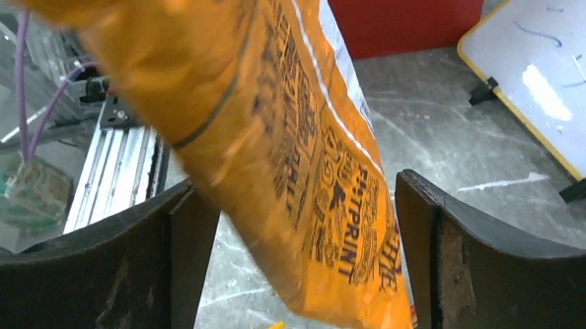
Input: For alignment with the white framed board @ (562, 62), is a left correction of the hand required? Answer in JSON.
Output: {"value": false}
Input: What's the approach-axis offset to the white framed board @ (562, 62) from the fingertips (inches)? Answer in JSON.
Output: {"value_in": 9.5}
